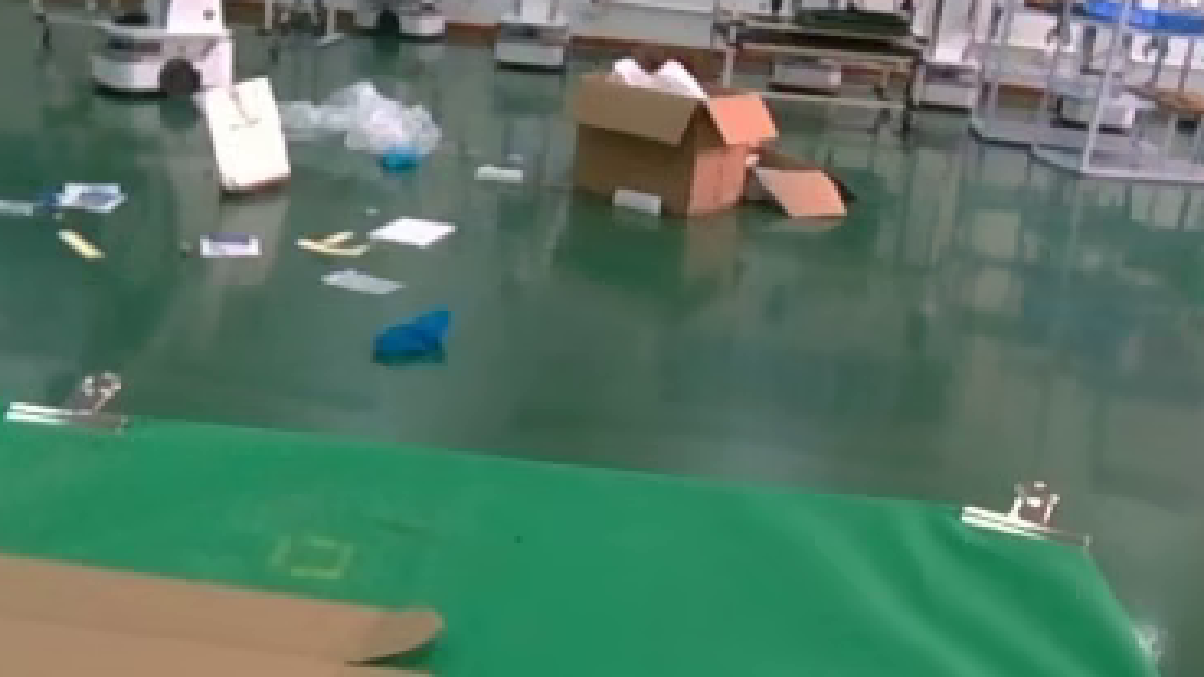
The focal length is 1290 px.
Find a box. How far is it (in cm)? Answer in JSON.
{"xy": [675, 148], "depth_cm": 441.6}
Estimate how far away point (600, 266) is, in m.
3.875
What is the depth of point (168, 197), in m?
4.040
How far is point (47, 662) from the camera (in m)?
0.536
